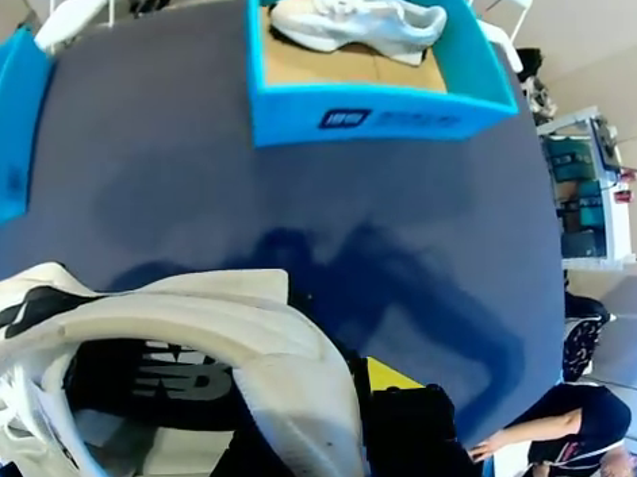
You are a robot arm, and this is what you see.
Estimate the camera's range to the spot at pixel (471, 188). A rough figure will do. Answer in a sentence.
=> From where the picture was taken, the spot at pixel (471, 188) is about 18in away.
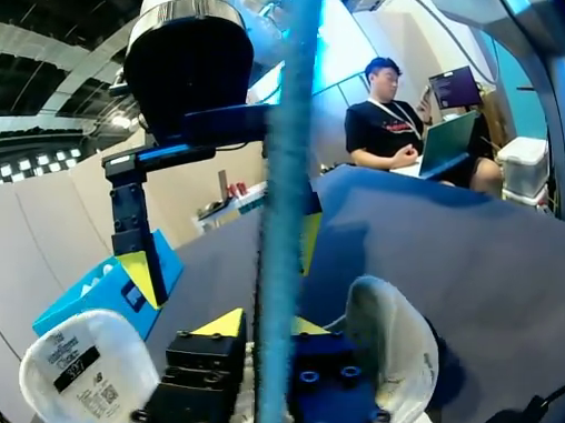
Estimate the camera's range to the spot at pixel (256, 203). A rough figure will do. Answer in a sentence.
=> From where the picture was taken, the spot at pixel (256, 203) is about 68in away.
